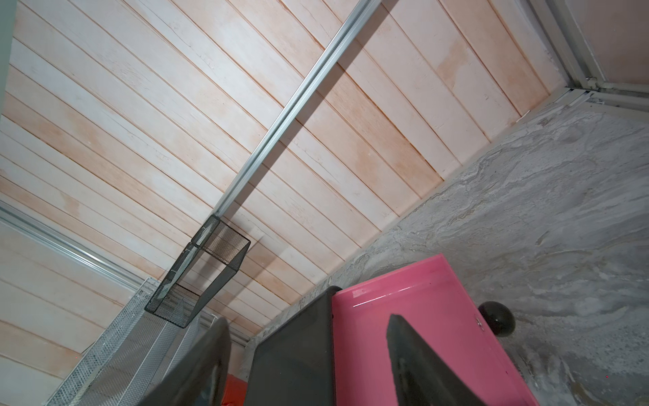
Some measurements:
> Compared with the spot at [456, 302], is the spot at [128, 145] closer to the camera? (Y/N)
N
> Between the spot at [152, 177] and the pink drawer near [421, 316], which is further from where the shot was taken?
spot at [152, 177]
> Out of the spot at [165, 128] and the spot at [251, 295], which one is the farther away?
spot at [251, 295]
